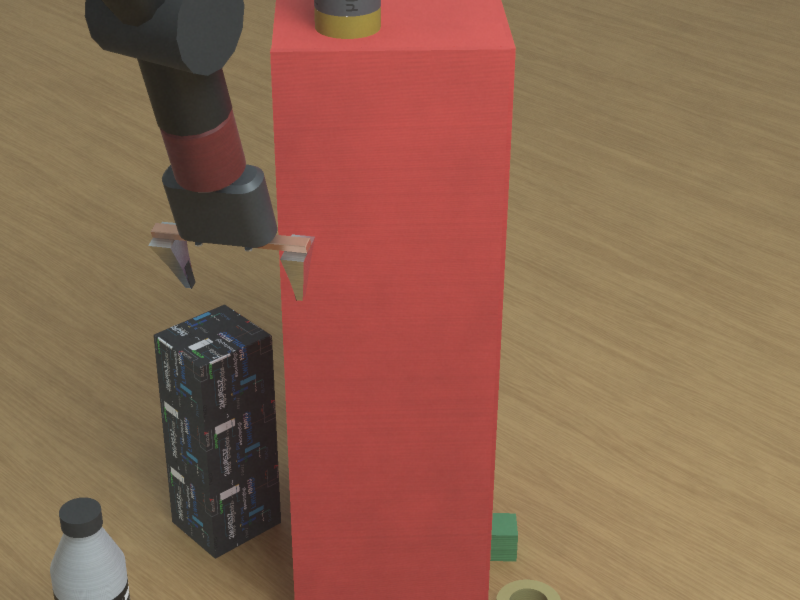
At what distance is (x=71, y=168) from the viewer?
188.7cm

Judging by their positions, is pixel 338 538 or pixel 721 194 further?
pixel 721 194

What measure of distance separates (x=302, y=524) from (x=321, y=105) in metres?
0.348

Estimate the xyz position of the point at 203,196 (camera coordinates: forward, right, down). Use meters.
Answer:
(0.868, -0.119, -0.063)

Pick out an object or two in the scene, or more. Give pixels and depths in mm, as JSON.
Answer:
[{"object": "block", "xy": [504, 537], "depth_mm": 1221}]

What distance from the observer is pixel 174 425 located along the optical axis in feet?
3.946

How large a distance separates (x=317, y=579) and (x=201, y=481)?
14.4cm

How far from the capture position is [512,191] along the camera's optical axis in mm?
1836

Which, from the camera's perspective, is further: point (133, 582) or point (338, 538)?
point (133, 582)

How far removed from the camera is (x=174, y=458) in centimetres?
122.6

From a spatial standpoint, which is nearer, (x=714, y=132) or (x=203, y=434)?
(x=203, y=434)

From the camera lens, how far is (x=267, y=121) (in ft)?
6.622

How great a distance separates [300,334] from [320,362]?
28mm

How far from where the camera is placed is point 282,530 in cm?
126.8

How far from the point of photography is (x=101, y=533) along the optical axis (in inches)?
40.89

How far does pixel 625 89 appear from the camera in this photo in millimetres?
2123

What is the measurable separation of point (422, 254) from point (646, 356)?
23.42 inches

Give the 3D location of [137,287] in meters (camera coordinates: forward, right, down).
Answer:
(1.626, -0.299, -0.014)
